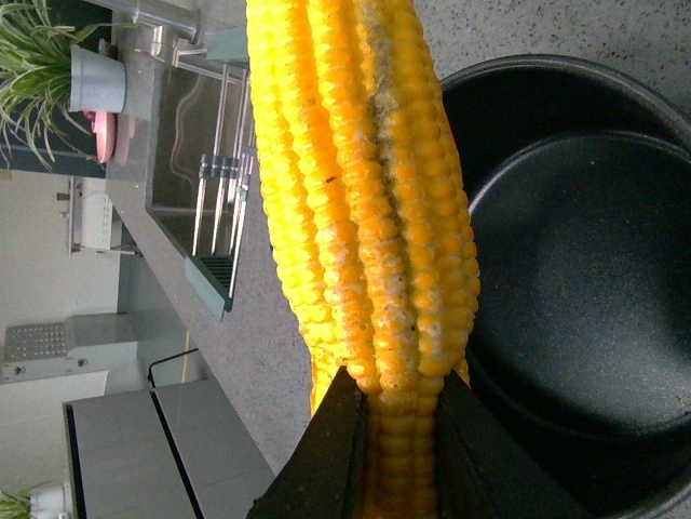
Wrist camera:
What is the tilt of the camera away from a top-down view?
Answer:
Around 53°.
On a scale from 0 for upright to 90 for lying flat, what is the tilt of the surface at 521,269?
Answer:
Around 88°.
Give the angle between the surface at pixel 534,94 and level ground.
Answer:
Around 85°.
